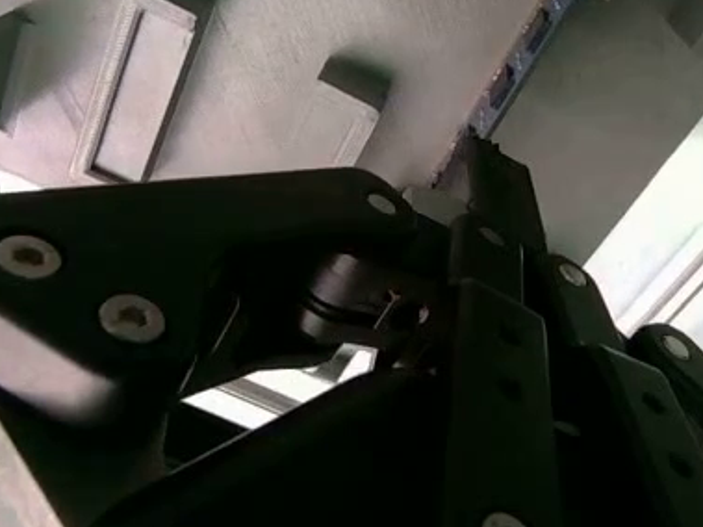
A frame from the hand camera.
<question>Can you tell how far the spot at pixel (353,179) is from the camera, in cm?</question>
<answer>12.1 centimetres</answer>
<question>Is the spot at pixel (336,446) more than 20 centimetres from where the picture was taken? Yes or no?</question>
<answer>no</answer>
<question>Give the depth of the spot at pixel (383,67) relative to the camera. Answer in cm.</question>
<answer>18.2 centimetres</answer>
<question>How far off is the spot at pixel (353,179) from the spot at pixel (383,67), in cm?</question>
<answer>7.1 centimetres</answer>
